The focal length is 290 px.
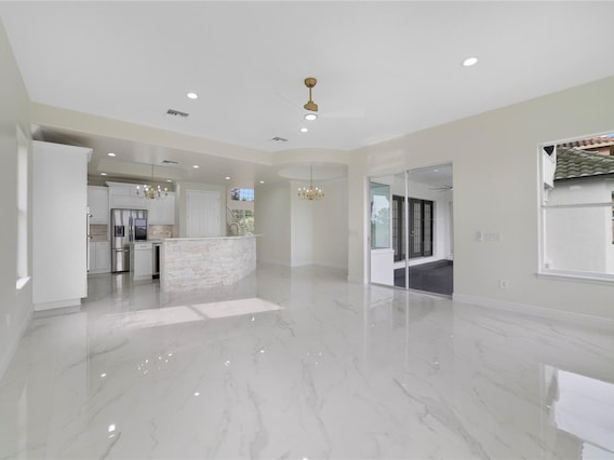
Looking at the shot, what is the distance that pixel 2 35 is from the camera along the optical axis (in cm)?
254

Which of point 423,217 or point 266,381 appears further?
point 423,217

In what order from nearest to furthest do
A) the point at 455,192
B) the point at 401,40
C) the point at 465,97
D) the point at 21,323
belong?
1. the point at 401,40
2. the point at 21,323
3. the point at 465,97
4. the point at 455,192

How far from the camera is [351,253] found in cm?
674

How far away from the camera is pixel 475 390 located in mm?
2247

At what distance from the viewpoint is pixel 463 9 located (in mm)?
2407

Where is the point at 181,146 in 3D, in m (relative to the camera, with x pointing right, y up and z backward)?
(-2.37, 1.58, -5.39)

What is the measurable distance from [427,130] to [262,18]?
3784 mm

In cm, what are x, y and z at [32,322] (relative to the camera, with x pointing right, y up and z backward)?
(-370, -125, -386)

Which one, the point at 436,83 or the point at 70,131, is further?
the point at 70,131

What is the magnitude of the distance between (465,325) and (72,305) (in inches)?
230

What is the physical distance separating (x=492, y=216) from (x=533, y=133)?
4.19ft

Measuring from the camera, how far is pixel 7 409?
6.56ft

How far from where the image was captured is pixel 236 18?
8.20ft

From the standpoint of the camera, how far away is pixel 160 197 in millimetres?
8703

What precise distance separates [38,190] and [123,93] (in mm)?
1956

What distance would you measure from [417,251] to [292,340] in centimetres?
394

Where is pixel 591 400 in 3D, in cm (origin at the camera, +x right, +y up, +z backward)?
(211, -126, -213)

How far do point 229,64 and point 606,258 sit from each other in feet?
17.1

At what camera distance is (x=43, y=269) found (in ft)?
13.9

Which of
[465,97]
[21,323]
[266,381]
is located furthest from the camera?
[465,97]

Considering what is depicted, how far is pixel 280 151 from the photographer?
6.63 m

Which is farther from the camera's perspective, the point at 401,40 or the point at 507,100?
the point at 507,100
